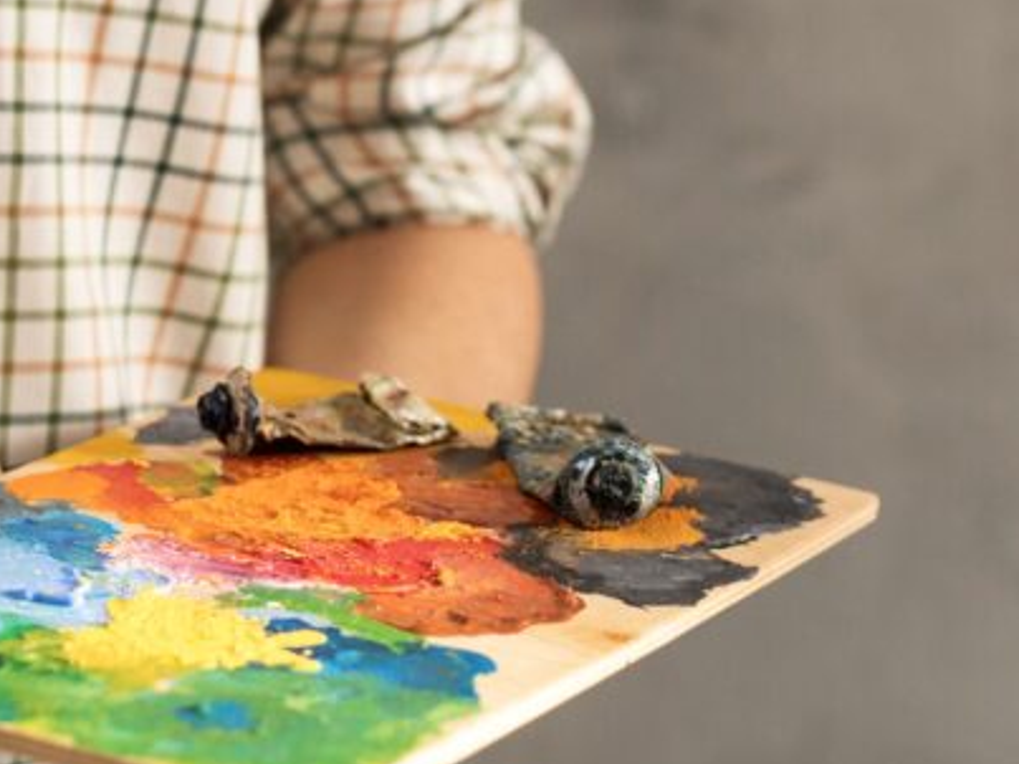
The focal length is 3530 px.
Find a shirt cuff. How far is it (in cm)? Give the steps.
Position in the image: (428, 155)
Edges: (271, 175), (590, 132)
Apparent size = sqrt((590 - 271)^2 + (175 - 132)^2) = 322 px
Real size ≈ 11.1 cm
Distance from the camera = focal length * real size / apparent size = 3530 * 11.1 / 322 = 121.7 cm
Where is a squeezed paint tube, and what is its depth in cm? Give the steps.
Position in the image: (322, 418)
Edges: (198, 416), (451, 421)
Apparent size = sqrt((451 - 198)^2 + (421 - 416)^2) = 253 px
Real size ≈ 7.2 cm
Distance from the camera = focal length * real size / apparent size = 3530 * 7.2 / 253 = 100.5 cm
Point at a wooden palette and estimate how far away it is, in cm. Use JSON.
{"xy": [241, 610], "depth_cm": 89.2}
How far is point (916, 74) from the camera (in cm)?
142.4
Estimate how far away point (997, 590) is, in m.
1.432
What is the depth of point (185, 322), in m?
1.122
